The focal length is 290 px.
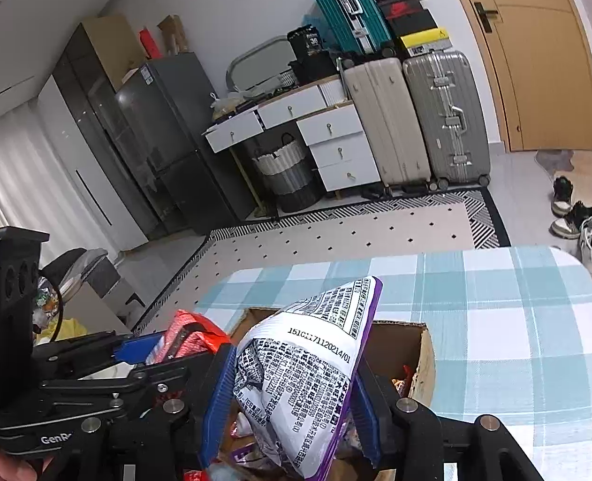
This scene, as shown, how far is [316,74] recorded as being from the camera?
155.2 centimetres

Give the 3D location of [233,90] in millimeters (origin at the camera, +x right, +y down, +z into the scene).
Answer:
(-493, -1245, 2091)

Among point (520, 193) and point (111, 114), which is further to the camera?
point (111, 114)

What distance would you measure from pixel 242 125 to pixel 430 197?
129.9cm

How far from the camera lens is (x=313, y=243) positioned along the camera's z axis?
5.485 ft

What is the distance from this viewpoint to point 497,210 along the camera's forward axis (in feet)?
4.15

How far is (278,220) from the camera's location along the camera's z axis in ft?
7.05

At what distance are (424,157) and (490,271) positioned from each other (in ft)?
4.58

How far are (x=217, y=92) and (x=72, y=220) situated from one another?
236.5 centimetres

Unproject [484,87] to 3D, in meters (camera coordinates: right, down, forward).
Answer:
(1.323, -1.146, 1.503)

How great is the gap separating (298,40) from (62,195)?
3145mm

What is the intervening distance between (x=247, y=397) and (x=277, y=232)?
1.90m

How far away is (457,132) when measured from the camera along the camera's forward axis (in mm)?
1366

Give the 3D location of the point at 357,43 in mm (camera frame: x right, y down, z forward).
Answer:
(351, -1146, 1348)

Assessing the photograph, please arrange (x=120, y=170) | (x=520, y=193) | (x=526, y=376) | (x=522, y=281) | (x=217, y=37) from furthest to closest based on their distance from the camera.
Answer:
1. (x=120, y=170)
2. (x=217, y=37)
3. (x=520, y=193)
4. (x=522, y=281)
5. (x=526, y=376)

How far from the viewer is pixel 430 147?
59.49 inches

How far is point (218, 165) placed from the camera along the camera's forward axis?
7.187 feet

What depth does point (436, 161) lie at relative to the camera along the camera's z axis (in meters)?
1.54

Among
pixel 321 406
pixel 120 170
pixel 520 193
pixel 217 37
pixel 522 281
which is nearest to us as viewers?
pixel 321 406

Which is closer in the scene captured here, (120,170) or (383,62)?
(383,62)

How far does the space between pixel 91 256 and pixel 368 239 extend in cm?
186.4

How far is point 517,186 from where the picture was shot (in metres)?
1.36

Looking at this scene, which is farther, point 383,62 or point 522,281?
point 383,62
